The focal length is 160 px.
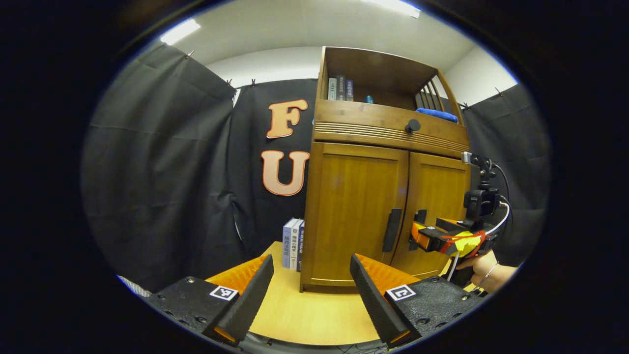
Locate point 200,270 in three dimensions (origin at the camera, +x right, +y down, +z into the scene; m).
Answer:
(-0.743, 0.677, 0.660)

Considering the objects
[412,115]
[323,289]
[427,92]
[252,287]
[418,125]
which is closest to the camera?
[252,287]

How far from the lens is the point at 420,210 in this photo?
0.357 m

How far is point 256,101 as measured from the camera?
1043 mm

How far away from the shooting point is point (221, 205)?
924mm

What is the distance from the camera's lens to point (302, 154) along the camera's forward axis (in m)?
0.988

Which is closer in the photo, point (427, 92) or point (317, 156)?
point (317, 156)

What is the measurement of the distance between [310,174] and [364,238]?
0.870 ft

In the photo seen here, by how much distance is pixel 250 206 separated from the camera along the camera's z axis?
107.3 cm

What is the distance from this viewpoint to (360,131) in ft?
1.357

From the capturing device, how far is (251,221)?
1085 mm

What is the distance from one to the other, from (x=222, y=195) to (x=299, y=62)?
4.518 feet

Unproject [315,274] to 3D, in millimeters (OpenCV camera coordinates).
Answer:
(6, 361, 443)

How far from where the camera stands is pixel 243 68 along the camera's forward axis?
3.364 feet

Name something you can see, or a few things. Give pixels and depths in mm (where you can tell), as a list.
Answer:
- wooden shoe cabinet (383, 147): 406 mm
- blue cloth (439, 114): 391 mm
- light wooden table (309, 314)
- round knob (412, 127): 353 mm

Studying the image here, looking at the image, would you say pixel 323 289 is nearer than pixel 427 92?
Yes

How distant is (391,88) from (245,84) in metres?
1.181

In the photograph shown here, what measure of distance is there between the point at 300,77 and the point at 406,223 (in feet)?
4.234
